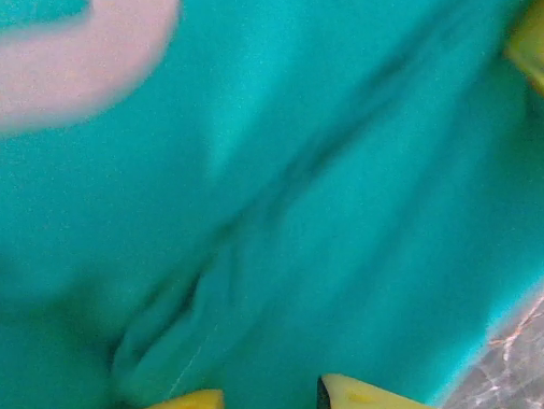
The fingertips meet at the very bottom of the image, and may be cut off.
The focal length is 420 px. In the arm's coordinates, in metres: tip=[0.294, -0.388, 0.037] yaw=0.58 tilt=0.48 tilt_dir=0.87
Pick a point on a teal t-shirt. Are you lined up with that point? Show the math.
Teal t-shirt: at (330, 186)
Where the gripper would land: (255, 378)
Gap right in the picture: about 0.021 m
Gap up in the picture: about 0.043 m
Picture right, in the arm's axes = (cos(yaw), sin(yaw)) = (cos(0.58), sin(0.58)) = (0.836, 0.548)
Picture up, in the arm's axes = (-sin(yaw), cos(yaw)) = (-0.548, 0.836)
Move = gap right * picture right + gap up * picture up = 0.021 * (0.836, 0.548) + 0.043 * (-0.548, 0.836) = (-0.006, 0.047) m
New position = tip + move = (0.294, -0.388) + (-0.006, 0.047) = (0.288, -0.341) m
Distance to move = sqrt((-0.006)^2 + 0.047^2) = 0.047 m
Lined up (within 0.02 m)? 0.047 >= 0.02, so no
